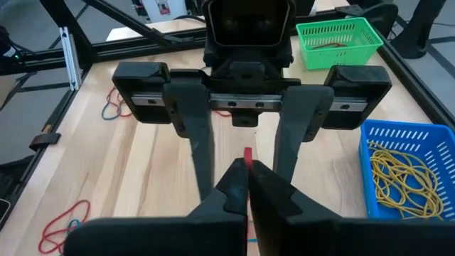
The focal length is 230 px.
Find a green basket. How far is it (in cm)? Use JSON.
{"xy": [351, 32], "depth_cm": 53.1}
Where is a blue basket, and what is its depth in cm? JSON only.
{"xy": [422, 139], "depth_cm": 33.4}
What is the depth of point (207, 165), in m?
0.134
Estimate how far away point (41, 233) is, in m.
0.350
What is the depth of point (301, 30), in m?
0.530
